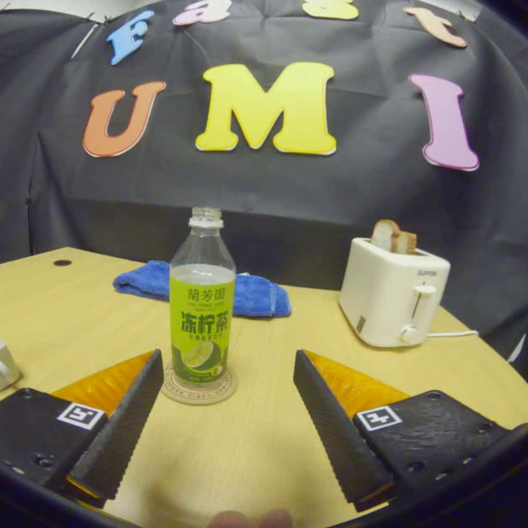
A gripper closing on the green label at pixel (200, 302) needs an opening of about 5.0 centimetres.
